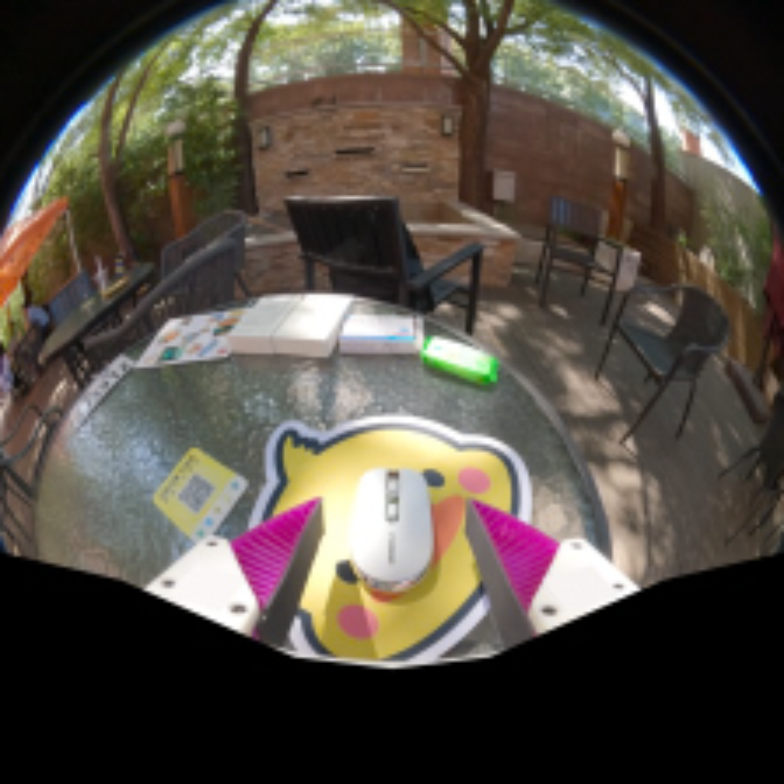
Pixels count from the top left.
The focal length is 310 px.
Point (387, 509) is 26 millimeters above the tabletop.
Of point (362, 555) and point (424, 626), point (362, 555) is higher.
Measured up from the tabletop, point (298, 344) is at 15 millimeters.
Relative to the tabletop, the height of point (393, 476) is 19 millimeters.
